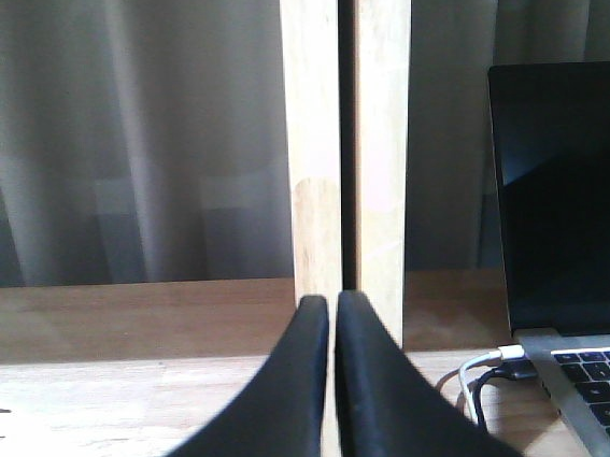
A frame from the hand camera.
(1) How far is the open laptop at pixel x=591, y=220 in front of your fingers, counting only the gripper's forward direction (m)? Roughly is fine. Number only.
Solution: 0.29
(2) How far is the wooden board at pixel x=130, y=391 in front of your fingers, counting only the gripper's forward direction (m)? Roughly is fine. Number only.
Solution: 0.21
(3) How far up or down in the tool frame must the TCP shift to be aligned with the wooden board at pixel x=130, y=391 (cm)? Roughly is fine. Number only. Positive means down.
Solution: +20
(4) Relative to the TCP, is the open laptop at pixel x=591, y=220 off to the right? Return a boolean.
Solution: True
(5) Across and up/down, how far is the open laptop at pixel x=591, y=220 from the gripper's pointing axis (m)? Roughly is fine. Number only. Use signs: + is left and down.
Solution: (-0.21, +0.10)
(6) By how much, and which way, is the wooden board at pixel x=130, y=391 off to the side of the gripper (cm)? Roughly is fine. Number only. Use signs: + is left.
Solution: +14
